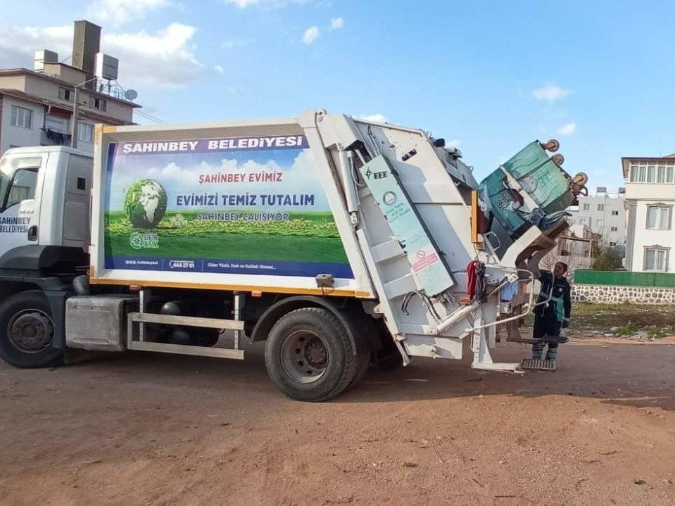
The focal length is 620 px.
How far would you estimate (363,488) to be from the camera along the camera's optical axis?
4.26m

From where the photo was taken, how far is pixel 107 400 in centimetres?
653

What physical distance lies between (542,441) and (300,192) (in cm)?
339

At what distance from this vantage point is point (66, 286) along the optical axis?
7.85 m

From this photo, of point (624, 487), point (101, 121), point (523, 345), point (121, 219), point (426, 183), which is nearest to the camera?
point (624, 487)

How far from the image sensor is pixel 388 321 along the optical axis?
6.34 meters

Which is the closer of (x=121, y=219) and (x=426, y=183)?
(x=426, y=183)

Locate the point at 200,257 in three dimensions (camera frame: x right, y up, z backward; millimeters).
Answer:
(-1586, -49, -7153)

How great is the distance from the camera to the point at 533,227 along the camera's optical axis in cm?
626

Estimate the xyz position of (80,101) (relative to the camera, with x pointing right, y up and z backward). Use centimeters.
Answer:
(-1926, 1135, -4596)

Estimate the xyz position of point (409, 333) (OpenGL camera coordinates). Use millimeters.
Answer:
(735, -830, -6376)

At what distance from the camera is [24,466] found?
4.54 metres

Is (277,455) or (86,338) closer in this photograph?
(277,455)

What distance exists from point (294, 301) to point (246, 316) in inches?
30.2

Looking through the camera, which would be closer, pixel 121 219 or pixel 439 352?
pixel 439 352

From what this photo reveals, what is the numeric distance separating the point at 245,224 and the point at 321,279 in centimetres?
111

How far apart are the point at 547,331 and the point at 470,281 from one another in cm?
247

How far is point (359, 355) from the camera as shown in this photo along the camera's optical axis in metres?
6.46

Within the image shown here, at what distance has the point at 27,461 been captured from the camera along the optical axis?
4660 millimetres

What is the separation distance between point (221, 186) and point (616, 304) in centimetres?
2622

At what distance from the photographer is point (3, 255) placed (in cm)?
811

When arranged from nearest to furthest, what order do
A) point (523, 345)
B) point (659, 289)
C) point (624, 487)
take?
point (624, 487)
point (523, 345)
point (659, 289)

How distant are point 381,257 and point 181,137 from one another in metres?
2.77
